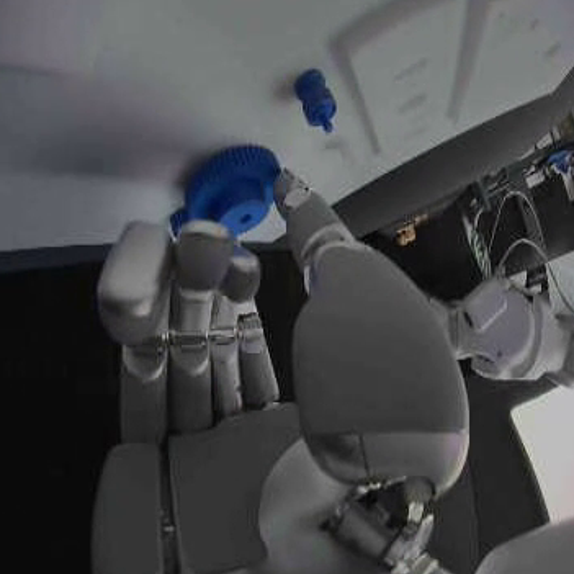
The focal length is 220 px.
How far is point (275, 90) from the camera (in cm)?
8.2
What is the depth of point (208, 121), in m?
0.085
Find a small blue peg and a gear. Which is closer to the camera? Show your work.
Small blue peg: at (318, 95), depth: about 7.7 cm
Gear: at (233, 195), depth: about 11.5 cm
Depths: 7.7 < 11.5
Closer to the camera: small blue peg
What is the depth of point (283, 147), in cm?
12.3
